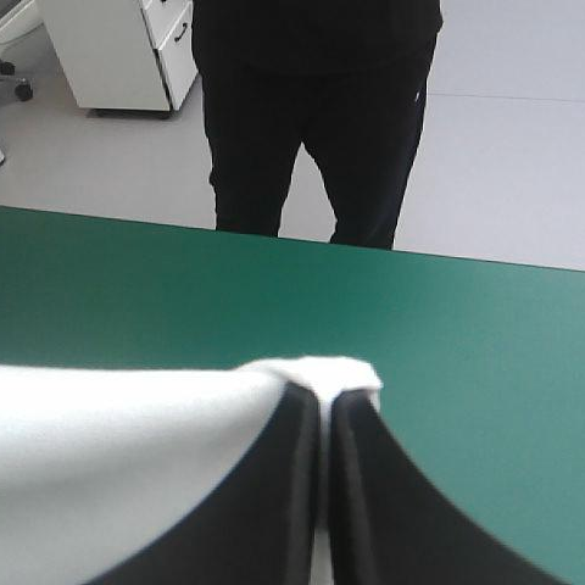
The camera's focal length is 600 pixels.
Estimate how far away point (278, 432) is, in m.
0.095
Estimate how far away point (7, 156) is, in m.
2.158
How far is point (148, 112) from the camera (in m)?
2.284
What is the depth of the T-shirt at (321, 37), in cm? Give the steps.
Real size ≈ 31.9 cm
Edges: (198, 37), (434, 37)
Size in pixels = 434 − 198 = 236 px
Depth = focal length × real size / size in pixels = 600 × 31.9 / 236 = 81.1 cm
